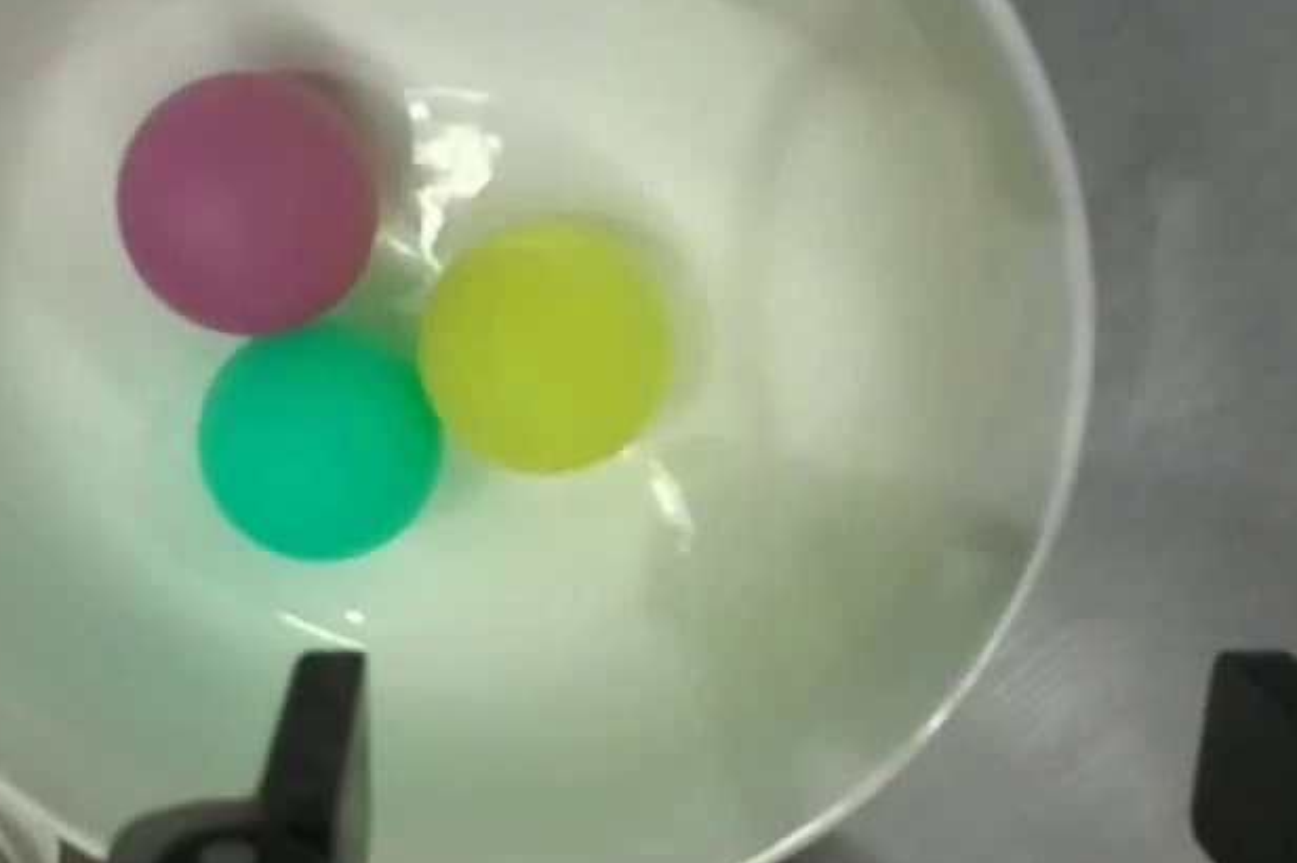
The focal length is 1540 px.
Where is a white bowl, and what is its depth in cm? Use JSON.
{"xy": [11, 436], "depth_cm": 25.2}
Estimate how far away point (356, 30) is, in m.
0.241
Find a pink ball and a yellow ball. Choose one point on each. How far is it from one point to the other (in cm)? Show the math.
Pink ball: pixel (247, 203), depth ≈ 22.6 cm
Yellow ball: pixel (544, 346), depth ≈ 23.8 cm
Difference across the image ≈ 4.8 cm
Depth difference = 23.8 - 22.6 = 1.2 cm
Straight-line distance = √(difference across the image² + depth difference²) = √(4.8² + 1.2²) = 4.9 cm
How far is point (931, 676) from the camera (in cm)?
21.5
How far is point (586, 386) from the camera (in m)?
0.239
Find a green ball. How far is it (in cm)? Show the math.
Position in the image: (318, 445)
Edges: (203, 480), (430, 410)
Size in pixels = √((430 - 203)² + (480 - 410)²) = 238 px
Physical size ≈ 3.8 cm
Depth = focal length × physical size / size in pixels = 1540 × 3.8 / 238 = 24.6 cm
